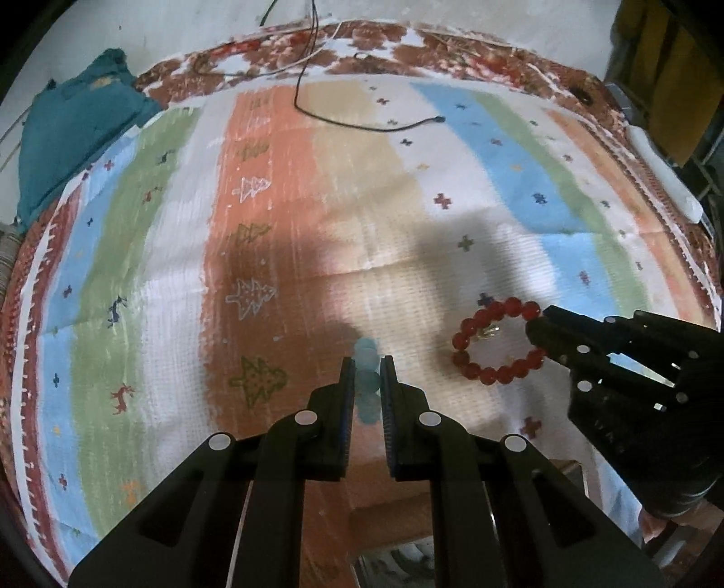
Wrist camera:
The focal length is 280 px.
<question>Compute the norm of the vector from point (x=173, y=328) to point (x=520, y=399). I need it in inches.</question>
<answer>~11.2 inches</answer>
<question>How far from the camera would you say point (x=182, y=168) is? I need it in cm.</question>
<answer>~26.8 centimeters</answer>
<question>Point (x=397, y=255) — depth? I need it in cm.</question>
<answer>~23.3 centimeters</answer>
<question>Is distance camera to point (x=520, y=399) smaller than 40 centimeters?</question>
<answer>Yes</answer>
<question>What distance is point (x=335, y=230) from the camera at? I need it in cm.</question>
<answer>~24.0 centimeters</answer>
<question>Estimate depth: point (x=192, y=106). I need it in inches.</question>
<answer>~13.4 inches</answer>
